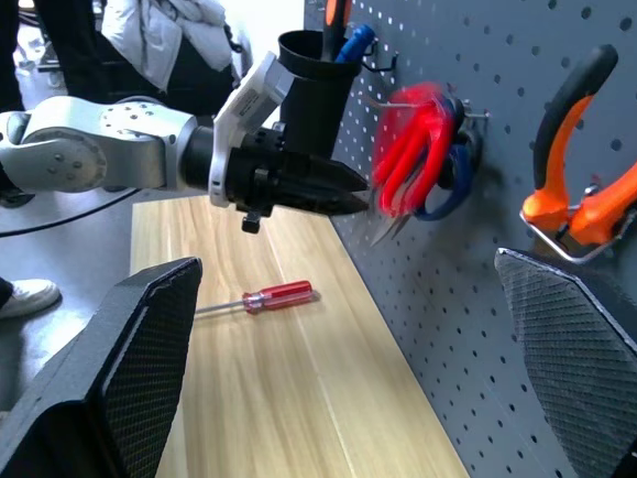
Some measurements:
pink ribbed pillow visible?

no

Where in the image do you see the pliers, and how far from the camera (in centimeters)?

(608, 209), 19.4 cm

